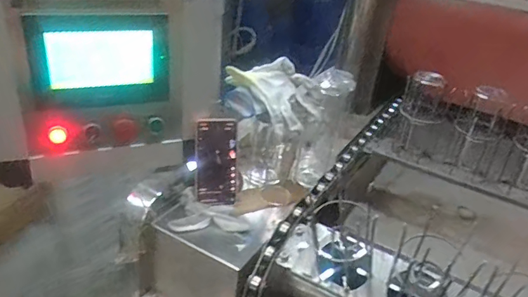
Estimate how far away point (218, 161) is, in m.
0.841
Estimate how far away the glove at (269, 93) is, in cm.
86.4
